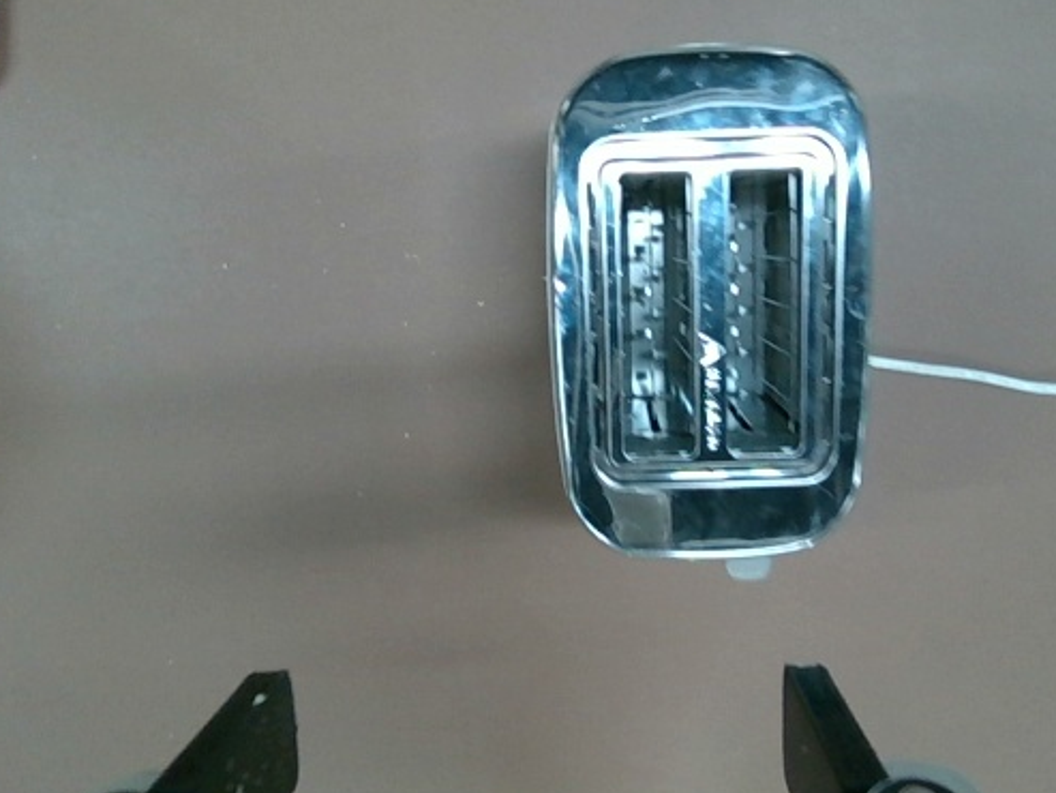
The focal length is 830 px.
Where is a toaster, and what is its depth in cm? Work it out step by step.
Pixel: (712, 324)
Edges: (708, 46), (708, 556)
Size in pixels = 556 - 46 = 510 px
Actual size ≈ 24.8 cm
Depth = focal length · actual size / size in pixels = 830 · 24.8 / 510 = 40.4 cm
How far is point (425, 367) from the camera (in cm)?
58.9
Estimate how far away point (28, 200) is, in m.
0.575
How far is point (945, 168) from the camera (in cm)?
56.1
